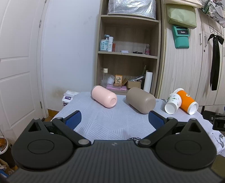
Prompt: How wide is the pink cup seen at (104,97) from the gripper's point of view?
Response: About 0.060 meters.

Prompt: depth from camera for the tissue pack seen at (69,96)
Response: About 0.937 meters.

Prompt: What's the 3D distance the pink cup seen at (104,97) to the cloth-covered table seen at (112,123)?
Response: About 0.111 meters.

